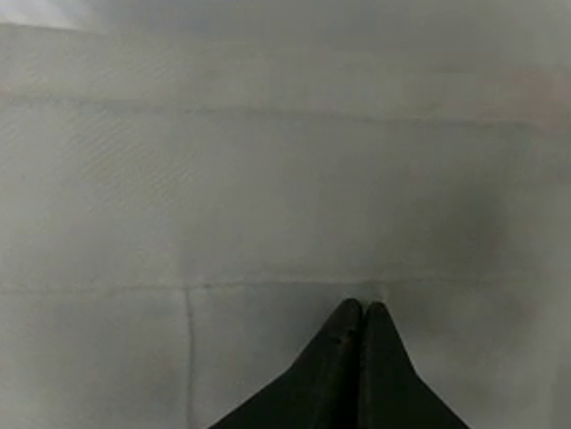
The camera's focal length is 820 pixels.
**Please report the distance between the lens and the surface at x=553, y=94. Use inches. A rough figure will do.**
6 in

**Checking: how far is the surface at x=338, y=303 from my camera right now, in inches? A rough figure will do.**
6 in

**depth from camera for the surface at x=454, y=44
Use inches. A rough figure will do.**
6 in

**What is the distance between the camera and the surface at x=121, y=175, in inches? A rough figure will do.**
5 in

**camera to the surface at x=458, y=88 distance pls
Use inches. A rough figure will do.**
6 in

